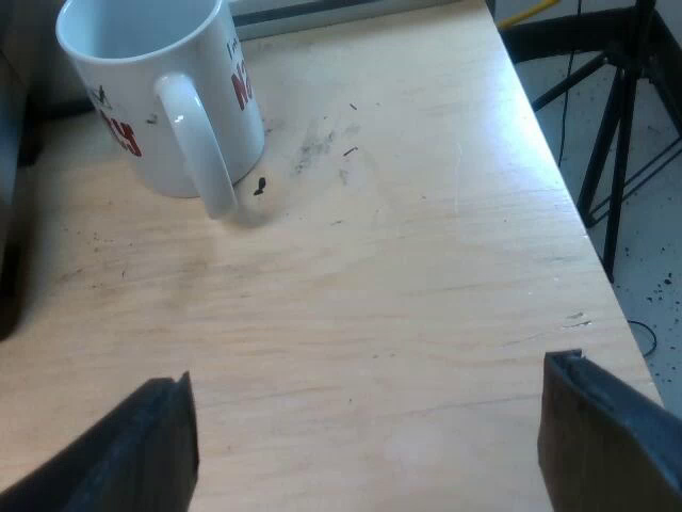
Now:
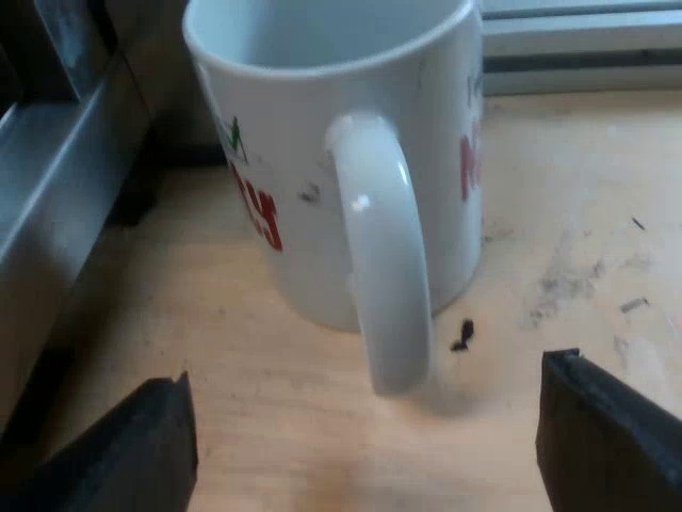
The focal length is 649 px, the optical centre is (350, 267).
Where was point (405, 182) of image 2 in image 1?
[199, 106]
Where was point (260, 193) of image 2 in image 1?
[122, 124]
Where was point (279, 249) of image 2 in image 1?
[139, 155]
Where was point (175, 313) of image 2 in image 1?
[80, 209]
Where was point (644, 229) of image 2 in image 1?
[356, 109]
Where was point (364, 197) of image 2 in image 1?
[181, 116]
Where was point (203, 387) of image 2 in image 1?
[112, 246]
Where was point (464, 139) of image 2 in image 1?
[233, 76]
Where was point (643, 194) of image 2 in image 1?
[354, 88]
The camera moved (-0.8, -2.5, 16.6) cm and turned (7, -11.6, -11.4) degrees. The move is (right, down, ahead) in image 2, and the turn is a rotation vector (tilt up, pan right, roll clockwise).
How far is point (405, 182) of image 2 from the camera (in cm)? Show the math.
In image 1: (199, 106)
Lens distortion: small
Without the rotation = (199, 106) rotated by (-7, 11.6, 11.4) degrees = (360, 178)
Parallax in x = 360 - 405 = -45 px
Pixels from centre = 360 - 350 = 10 px
Depth = (focal length · move right - pixels from centre · move ahead) / parallax = (649 · (-0.8) - 10 · 16.6) / (-45) = (-519.2 - 166) / (-45) = -685.2 / (-45) = 15.2 cm
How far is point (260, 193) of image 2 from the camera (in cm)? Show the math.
In image 1: (122, 124)
Lens distortion: small
Without the rotation = (122, 124) rotated by (-7, 11.6, 11.4) degrees = (287, 183)
Parallax in x = 287 - 260 = 27 px
Pixels from centre = 287 - 350 = -63 px
Depth = (focal length · move right - pixels from centre · move ahead) / parallax = (649 · (-0.8) - (-63) · 16.6) / 27 = (-519.2 - (-1045.8)) / 27 = 526.6 / 27 = 19.5 cm
